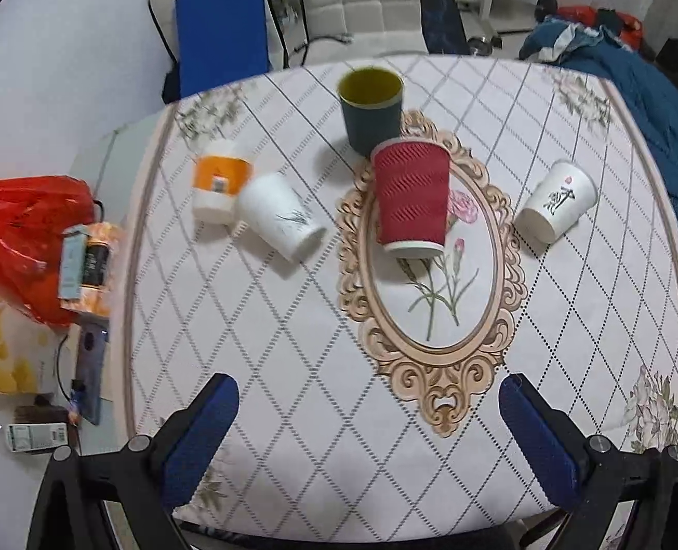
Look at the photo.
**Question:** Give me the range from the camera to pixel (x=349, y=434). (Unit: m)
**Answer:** I'd say 0.317 metres.

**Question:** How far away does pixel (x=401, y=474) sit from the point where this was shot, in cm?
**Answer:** About 29.6 centimetres.

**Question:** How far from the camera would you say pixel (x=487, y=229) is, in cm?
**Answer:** Around 35.2 centimetres.

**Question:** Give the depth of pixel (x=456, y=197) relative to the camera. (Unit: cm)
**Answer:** I'd say 36.9 centimetres.

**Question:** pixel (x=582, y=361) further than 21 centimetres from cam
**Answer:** yes

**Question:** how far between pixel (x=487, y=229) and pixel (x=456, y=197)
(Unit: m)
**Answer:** Somewhere around 0.056 metres.

